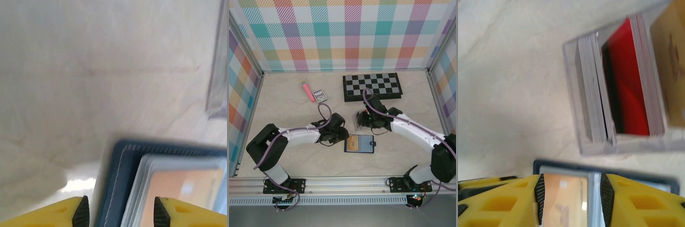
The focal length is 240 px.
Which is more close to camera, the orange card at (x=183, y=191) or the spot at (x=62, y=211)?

spot at (x=62, y=211)

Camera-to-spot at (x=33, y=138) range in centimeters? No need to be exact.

9

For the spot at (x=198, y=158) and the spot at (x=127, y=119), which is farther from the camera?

spot at (x=198, y=158)

